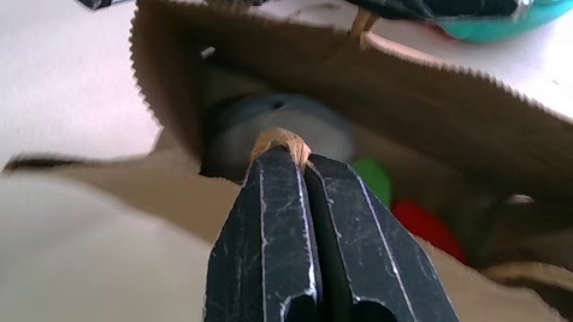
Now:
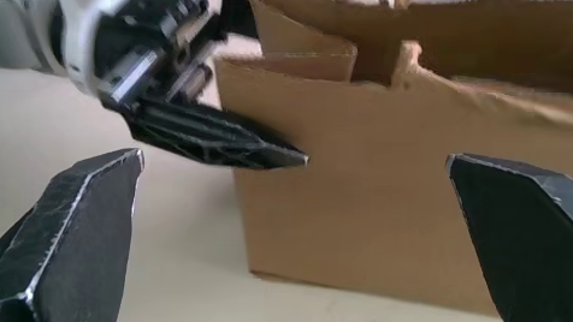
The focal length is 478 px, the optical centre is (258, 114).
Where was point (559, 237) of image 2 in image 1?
on the gripper
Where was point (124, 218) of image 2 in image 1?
on the gripper
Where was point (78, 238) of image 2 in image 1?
on the gripper
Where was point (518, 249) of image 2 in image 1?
on the gripper
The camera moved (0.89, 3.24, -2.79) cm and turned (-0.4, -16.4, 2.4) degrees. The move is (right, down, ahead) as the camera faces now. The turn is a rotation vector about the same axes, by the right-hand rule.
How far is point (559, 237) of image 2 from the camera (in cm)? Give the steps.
In image 1: it moves with the camera, so can't triangulate
Estimated depth ≈ 7.0 cm
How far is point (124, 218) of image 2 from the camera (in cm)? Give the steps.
In image 1: it moves with the camera, so can't triangulate
Estimated depth ≈ 9.2 cm
